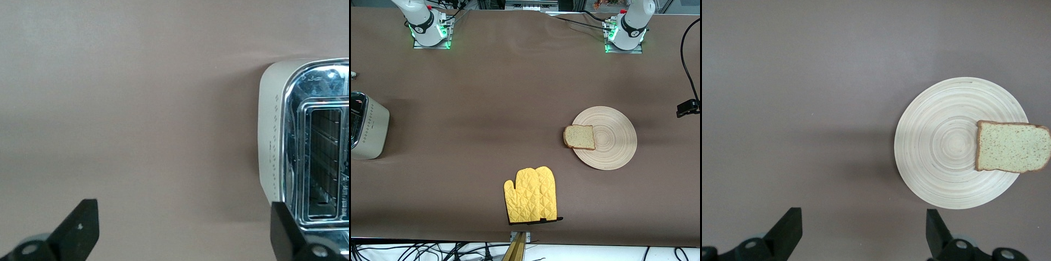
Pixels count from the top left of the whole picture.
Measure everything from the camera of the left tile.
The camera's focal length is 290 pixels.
left or right of the jaws: the toaster at (344, 153)
Reply in plain English.

I'd say right.

would 8 cm of forward travel leave the gripper short of the toaster at (344, 153)

yep

